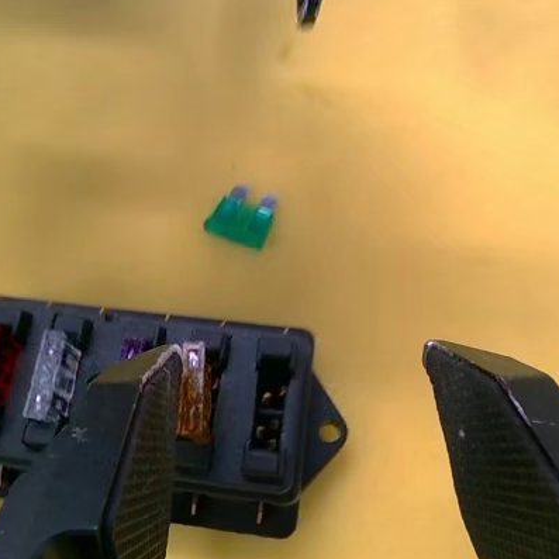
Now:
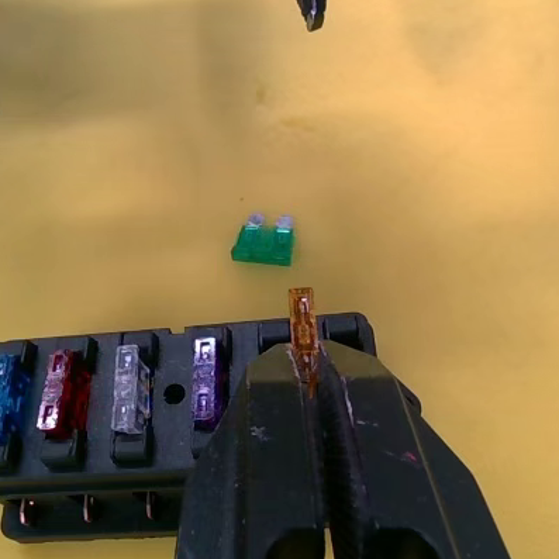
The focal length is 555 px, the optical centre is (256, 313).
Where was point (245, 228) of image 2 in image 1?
[225, 201]
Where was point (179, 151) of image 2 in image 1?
[183, 97]
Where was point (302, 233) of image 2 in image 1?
[282, 218]
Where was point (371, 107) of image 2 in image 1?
[397, 92]
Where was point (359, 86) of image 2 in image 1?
[392, 64]
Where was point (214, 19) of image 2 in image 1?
out of view
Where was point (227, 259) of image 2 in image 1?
[198, 230]
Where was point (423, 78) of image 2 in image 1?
[464, 69]
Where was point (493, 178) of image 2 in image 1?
[502, 204]
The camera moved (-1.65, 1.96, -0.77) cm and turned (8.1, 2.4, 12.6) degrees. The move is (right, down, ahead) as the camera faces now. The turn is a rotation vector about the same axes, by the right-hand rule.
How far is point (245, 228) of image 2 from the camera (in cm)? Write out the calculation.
Same point in image 1: (225, 201)
Lens distortion: small
Corrected for the turn = (225, 201) rotated by (-8.1, -2.4, -12.6) degrees = (188, 292)
Disparity in y = 292 - 228 = 64 px
Pixels from centre = 292 - 313 = -21 px
Depth = (focal length * move down - pixels from centre * move ahead) / disparity = (555 * 1.96 - (-21) * (-0.77)) / 64 = (1087.8 - 16.17) / 64 = 1071.63 / 64 = 16.7 cm
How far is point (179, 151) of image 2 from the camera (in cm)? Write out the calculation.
Same point in image 1: (183, 97)
Lens distortion: small
Corrected for the turn = (183, 97) rotated by (-8.1, -2.4, -12.6) degrees = (127, 204)
Disparity in y = 204 - 151 = 53 px
Pixels from centre = 204 - 313 = -109 px
Depth = (focal length * move down - pixels from centre * move ahead) / disparity = (555 * 1.96 - (-109) * (-0.77)) / 53 = (1087.8 - 83.93) / 53 = 1003.87 / 53 = 18.9 cm
